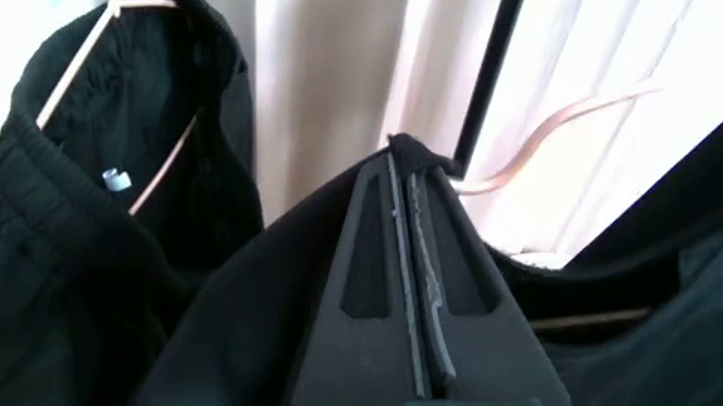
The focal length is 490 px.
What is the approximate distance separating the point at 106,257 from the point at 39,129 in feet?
0.21

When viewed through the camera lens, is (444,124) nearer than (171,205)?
No

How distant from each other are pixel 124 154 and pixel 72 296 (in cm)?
12.4

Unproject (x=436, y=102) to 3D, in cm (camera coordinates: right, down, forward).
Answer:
(10.1, -13.6, 64.9)

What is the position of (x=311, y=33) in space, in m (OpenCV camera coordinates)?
(-0.058, -0.196, 0.555)

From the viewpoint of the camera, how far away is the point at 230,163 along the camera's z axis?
0.37 meters

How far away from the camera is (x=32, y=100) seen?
8.81 inches

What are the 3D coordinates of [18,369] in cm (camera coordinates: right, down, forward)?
(-15.0, 7.3, 21.3)

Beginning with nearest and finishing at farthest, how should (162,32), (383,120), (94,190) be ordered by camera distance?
(94,190) → (162,32) → (383,120)

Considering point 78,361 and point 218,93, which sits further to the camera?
point 218,93

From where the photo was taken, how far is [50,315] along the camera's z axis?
22.1 cm

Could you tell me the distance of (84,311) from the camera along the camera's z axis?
9.46 inches

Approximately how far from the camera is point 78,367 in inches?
9.44

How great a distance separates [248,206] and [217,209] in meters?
0.03

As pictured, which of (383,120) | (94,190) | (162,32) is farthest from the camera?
(383,120)

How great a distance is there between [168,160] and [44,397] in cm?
18.9

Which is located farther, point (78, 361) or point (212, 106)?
point (212, 106)

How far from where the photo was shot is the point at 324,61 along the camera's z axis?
23.09 inches

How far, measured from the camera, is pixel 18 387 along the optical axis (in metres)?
0.21

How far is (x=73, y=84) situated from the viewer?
0.26 m

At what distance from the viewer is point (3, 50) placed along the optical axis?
424 millimetres

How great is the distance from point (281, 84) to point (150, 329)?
387mm

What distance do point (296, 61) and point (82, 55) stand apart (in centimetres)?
33.4
